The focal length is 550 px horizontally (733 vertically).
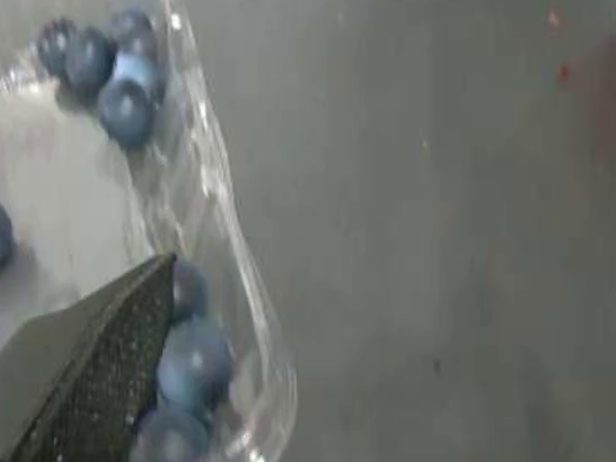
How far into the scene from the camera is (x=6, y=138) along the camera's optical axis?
0.744ft

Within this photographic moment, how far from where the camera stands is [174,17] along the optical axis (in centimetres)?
27.6

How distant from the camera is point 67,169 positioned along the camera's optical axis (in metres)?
0.215

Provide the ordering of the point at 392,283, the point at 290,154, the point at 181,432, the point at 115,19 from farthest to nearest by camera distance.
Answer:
1. the point at 115,19
2. the point at 290,154
3. the point at 392,283
4. the point at 181,432

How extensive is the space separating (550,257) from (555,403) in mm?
45

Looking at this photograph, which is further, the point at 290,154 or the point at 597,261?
the point at 290,154

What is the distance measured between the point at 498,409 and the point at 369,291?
4.8 centimetres

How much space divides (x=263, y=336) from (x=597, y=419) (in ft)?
0.322

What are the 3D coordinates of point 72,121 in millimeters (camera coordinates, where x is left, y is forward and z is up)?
(94, 232, 33)

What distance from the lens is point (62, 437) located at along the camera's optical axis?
7.9cm

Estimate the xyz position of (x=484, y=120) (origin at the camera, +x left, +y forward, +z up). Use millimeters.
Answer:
(-74, 224, 34)

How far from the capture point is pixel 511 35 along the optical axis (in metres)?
0.260

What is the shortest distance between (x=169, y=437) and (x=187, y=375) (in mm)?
12

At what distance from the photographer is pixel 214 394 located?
0.144m

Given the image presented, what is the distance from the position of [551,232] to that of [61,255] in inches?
6.61

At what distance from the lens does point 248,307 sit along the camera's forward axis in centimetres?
17.6

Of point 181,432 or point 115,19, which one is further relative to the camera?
point 115,19

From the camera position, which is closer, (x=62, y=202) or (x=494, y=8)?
(x=62, y=202)

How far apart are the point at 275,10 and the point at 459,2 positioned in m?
0.094

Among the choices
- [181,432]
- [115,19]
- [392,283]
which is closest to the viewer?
[181,432]

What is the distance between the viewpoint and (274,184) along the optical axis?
20.7cm

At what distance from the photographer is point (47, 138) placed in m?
0.226

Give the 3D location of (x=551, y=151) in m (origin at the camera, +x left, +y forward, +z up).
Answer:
(-0.097, 0.212, 0.024)
